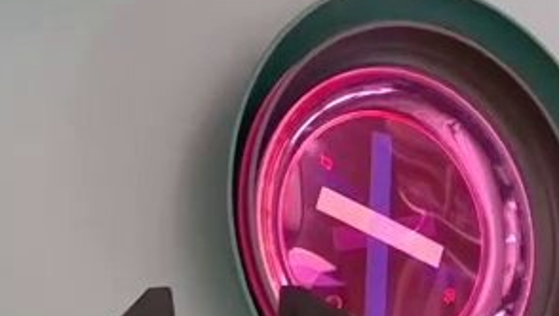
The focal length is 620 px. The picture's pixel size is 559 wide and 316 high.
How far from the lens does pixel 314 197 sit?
1.032 ft

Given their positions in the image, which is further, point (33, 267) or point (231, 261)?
point (231, 261)

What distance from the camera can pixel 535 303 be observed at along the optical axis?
347 millimetres

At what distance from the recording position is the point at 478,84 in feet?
1.196

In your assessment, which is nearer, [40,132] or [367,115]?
[40,132]

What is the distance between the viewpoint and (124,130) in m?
0.298

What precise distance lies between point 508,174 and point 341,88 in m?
0.108

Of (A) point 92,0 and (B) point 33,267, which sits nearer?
(B) point 33,267

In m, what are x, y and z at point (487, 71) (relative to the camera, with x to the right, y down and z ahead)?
(0.109, -0.045, 0.366)

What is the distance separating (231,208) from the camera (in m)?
0.283

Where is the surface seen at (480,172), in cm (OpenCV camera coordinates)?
(10.6, 0.9, 36.2)

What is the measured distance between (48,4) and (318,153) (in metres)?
0.152

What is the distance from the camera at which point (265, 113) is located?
11.72 inches

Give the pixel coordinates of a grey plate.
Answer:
(552, 244)

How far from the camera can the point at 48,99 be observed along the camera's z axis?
0.284 m

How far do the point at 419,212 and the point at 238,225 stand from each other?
0.106 metres

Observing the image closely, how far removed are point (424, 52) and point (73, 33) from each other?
18.2 centimetres

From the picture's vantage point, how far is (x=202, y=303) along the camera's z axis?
0.968 ft
